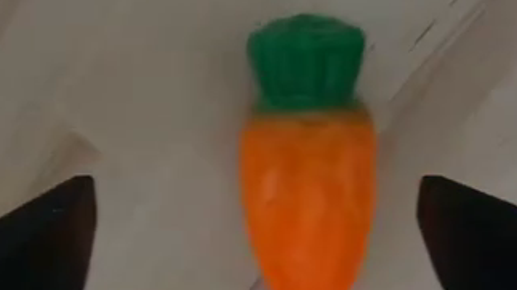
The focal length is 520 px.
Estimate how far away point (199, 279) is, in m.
0.178
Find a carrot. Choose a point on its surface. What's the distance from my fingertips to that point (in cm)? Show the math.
Where the fingertips would meet: pixel (261, 204), depth ≈ 11.0 cm
Carrot: pixel (308, 135), depth ≈ 13.6 cm
Forward = object depth − fingertip depth = 13.6 − 11.0 = 2.6 cm
Right of the fingertips ≈ 1.5 cm
Down from the fingertips ≈ -1.3 cm
Straight-line distance = √(forward² + right² + down²) = √(2.6² + 1.5² + (-1.3)²) = 3.3 cm
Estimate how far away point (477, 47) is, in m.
0.167
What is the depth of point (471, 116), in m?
0.172
